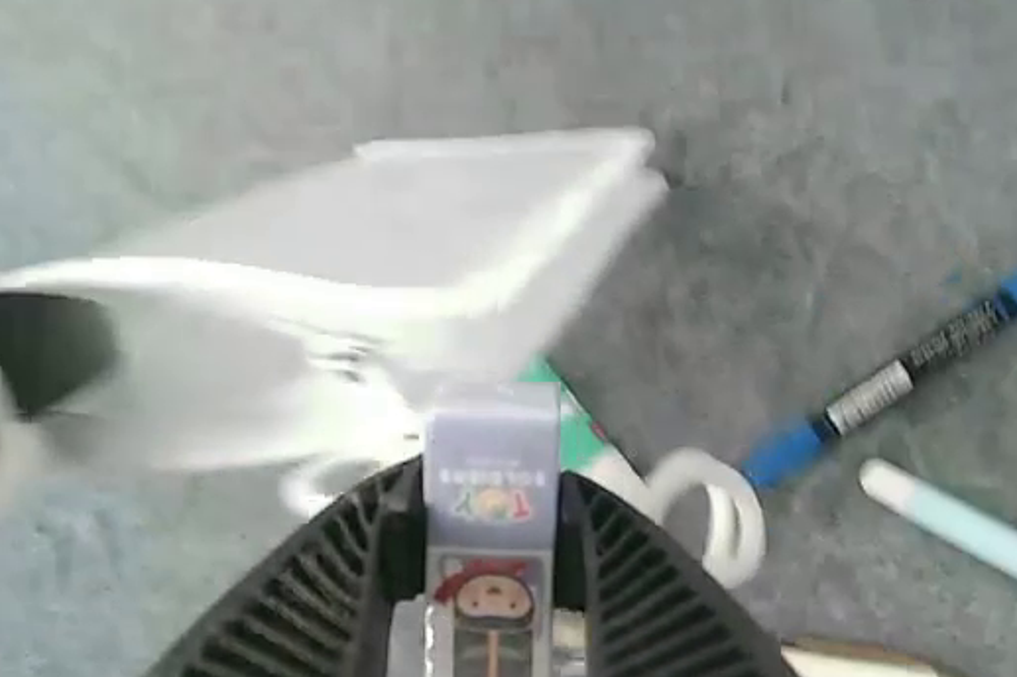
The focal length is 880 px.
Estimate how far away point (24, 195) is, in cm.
43.8
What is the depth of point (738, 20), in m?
0.349
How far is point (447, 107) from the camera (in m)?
0.381
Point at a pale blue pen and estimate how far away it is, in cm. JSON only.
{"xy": [1002, 550], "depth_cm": 27.4}
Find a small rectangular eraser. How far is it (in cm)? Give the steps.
Pixel: (486, 557)
Edges: (426, 602), (552, 603)
Span in pixels = √((552 - 426)² + (603 - 602)²) = 126 px
Physical span ≈ 1.8 cm
Depth = focal length · physical span / span in pixels = 880 · 1.8 / 126 = 12.6 cm
